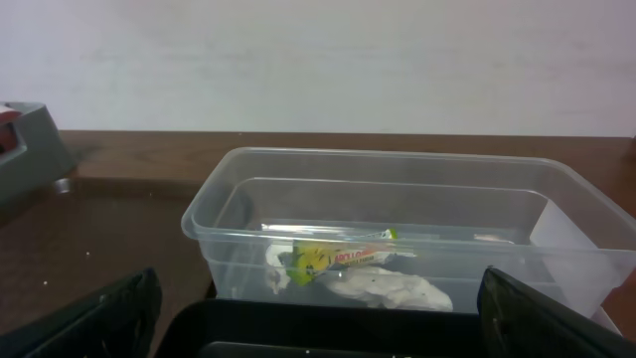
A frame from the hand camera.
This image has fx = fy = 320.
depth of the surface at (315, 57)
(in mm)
Around 554 mm.

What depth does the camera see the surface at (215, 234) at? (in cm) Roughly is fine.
Around 22 cm.

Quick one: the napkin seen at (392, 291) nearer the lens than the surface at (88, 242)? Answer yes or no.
yes

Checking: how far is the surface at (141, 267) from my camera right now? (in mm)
Approximately 322 mm.

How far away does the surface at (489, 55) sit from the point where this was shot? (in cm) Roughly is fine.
I'd estimate 54 cm.

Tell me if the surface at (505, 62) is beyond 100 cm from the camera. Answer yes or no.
no

